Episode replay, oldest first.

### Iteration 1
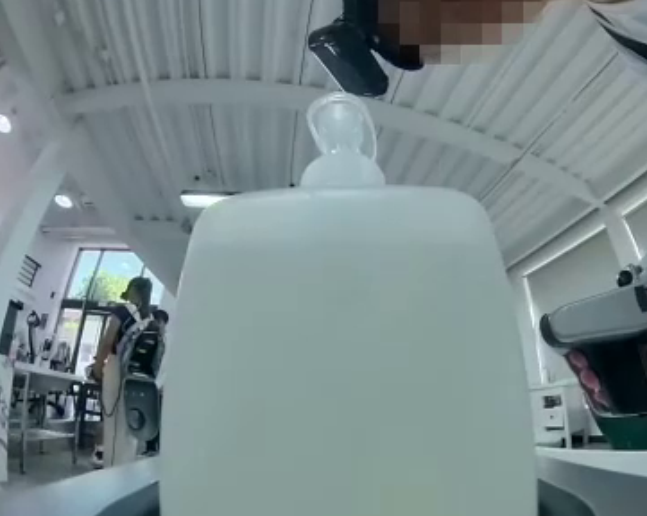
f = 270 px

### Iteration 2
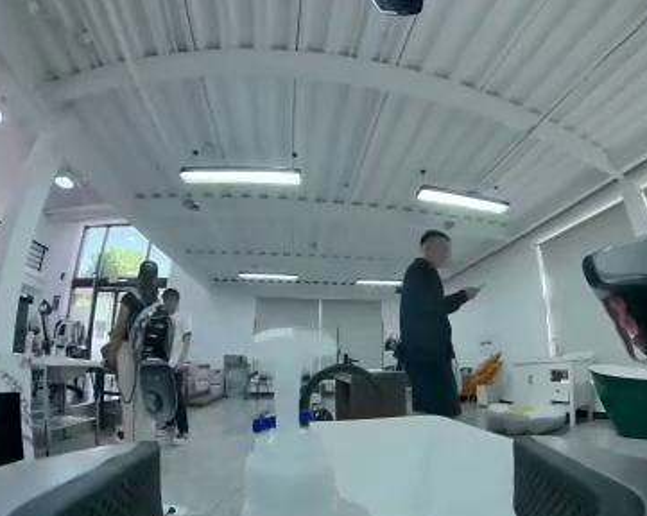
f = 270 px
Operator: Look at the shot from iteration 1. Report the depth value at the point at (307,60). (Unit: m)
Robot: 1.83 metres
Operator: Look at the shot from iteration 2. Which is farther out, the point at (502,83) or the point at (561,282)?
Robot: The point at (561,282)
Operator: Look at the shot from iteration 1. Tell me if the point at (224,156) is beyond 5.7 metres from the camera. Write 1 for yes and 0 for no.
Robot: 0
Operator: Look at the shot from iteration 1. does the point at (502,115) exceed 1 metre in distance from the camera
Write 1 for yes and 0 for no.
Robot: 1
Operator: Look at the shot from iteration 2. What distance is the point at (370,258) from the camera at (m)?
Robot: 5.39 metres
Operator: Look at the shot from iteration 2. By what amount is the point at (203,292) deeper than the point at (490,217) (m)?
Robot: 2.58 metres
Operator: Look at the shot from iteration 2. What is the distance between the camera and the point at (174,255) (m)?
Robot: 4.73 metres
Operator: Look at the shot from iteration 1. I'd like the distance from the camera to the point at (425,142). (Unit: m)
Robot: 2.39 metres
